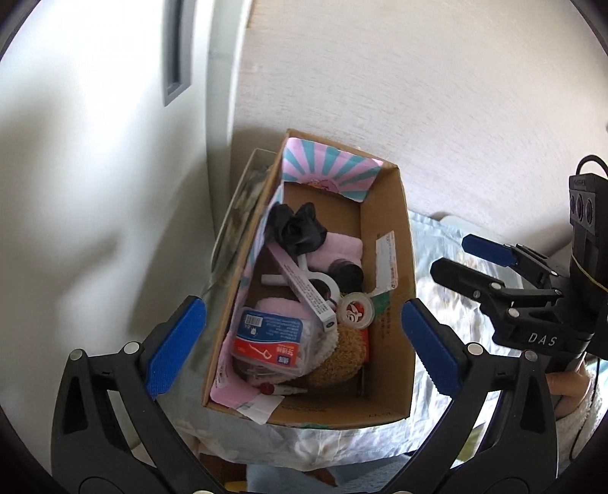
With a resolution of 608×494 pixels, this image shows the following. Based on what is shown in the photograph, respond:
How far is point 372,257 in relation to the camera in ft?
0.969

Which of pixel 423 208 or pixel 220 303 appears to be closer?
pixel 220 303

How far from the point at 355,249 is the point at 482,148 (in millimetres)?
282

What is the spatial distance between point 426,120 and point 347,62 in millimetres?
136

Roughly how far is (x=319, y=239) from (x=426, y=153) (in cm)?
21.9

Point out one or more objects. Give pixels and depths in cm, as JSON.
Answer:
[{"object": "floss-pick packet", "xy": [268, 340], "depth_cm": 19.5}, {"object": "long pink carton", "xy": [304, 285], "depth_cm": 23.6}, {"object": "open cardboard box", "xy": [391, 243], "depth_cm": 26.5}]

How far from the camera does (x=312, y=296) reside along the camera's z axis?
0.740 ft

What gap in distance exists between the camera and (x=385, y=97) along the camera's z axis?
22.7 centimetres

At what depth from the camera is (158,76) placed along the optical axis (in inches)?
5.29

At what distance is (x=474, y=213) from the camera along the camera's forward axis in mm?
401

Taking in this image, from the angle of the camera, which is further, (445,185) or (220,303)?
(445,185)

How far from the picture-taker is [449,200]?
1.279 feet

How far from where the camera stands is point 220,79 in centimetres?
19.9

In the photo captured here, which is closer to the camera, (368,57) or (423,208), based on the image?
(368,57)

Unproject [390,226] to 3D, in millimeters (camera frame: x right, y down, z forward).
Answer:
(110, -17, 277)

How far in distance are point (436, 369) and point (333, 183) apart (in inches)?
12.32

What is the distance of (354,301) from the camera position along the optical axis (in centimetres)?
25.9

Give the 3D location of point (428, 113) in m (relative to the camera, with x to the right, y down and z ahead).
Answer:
(0.164, -0.166, 0.241)
